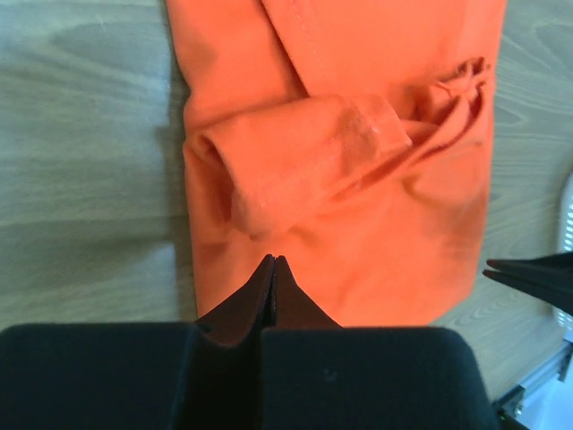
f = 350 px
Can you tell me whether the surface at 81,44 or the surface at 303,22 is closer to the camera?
surface at 81,44

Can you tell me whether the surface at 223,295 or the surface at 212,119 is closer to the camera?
surface at 212,119

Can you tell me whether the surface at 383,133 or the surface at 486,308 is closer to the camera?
surface at 383,133

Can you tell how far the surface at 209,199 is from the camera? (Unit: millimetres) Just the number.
150

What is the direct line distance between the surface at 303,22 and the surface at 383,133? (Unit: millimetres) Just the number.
60

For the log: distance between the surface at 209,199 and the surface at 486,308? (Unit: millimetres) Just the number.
387

